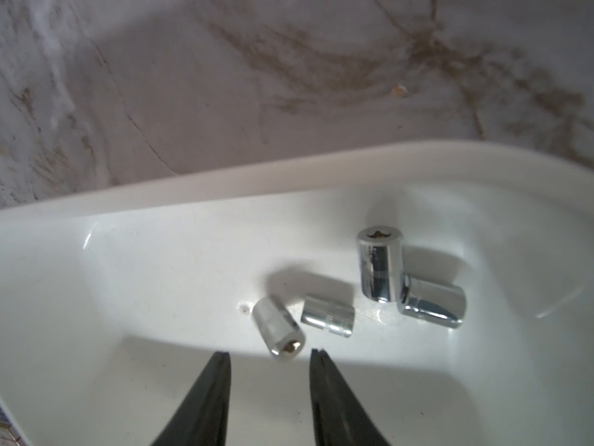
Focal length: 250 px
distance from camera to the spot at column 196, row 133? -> roughly 11.9 centimeters
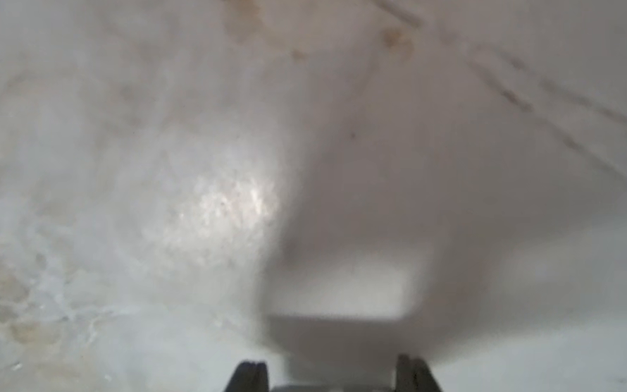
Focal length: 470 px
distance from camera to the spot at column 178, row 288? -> roughly 10.3 centimeters
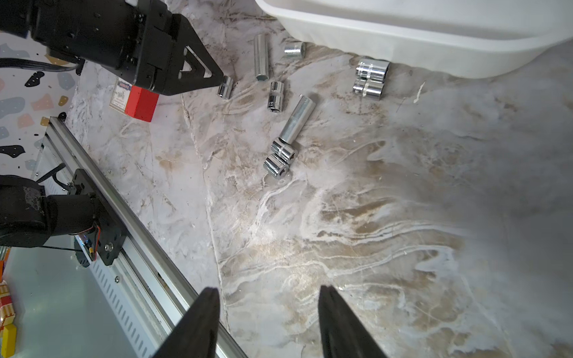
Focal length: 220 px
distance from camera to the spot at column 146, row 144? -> roughly 35.1 centimeters
